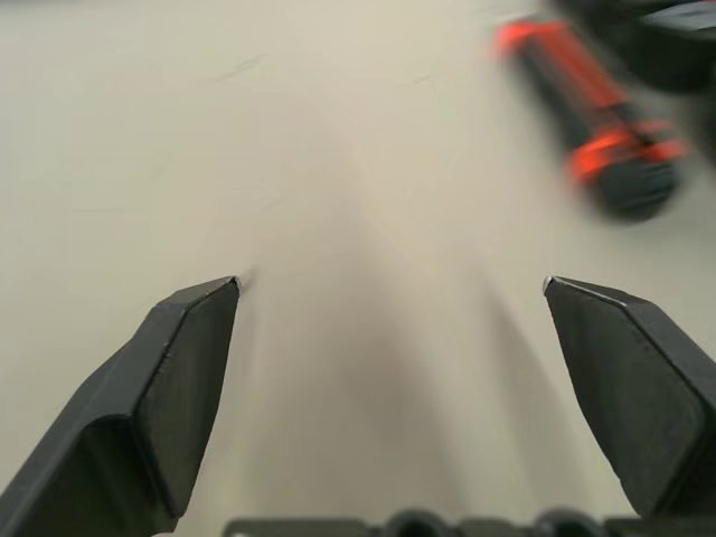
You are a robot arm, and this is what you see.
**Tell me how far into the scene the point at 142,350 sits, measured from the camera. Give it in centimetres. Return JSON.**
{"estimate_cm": 6.6}

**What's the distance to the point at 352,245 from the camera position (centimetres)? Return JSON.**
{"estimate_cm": 13.7}

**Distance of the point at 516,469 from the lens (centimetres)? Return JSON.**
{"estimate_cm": 10.0}

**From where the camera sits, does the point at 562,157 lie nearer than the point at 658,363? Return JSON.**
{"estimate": false}

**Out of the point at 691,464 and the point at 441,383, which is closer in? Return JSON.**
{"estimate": "point at 691,464"}

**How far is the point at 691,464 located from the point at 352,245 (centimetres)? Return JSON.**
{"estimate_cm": 9.7}

